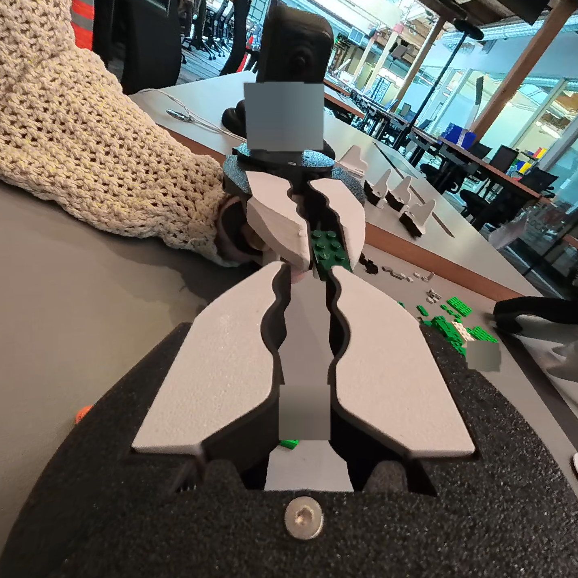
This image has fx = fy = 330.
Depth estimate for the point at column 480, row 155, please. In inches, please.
~156.3 in
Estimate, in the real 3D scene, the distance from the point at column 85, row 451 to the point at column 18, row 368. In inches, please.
~5.4 in
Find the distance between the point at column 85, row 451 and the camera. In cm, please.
~6.4 cm
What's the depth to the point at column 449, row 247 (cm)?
~56.8 cm
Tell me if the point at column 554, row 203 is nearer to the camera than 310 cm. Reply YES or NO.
NO
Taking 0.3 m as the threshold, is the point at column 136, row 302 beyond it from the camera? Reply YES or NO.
NO
